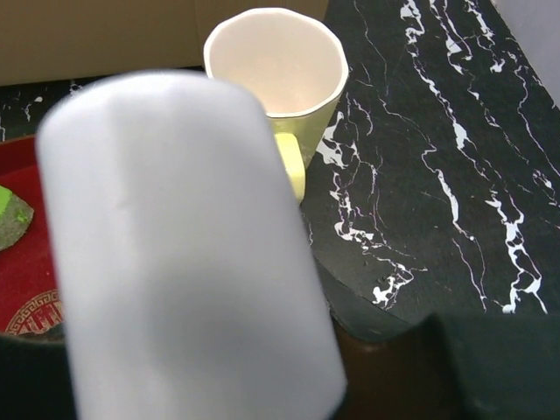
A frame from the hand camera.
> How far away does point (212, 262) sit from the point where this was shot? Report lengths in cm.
7.1
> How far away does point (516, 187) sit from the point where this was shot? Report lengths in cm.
33.4
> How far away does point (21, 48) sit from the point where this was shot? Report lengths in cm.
28.1
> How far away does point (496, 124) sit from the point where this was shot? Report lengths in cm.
35.9
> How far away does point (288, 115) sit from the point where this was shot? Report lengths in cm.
20.3
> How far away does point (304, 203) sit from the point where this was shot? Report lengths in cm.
30.7
